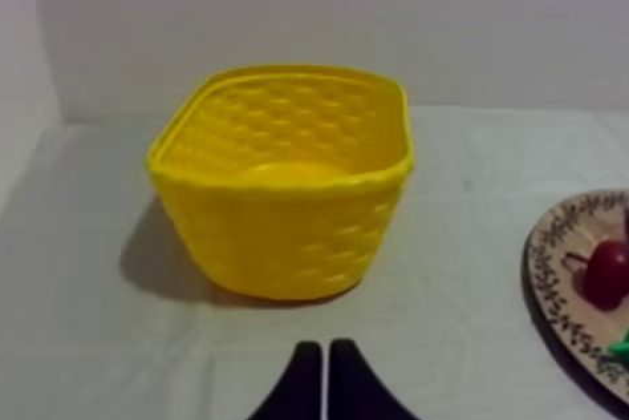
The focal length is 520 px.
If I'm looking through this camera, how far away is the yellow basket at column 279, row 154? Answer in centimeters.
54.0 cm
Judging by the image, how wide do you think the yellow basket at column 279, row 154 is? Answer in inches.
6.7 in
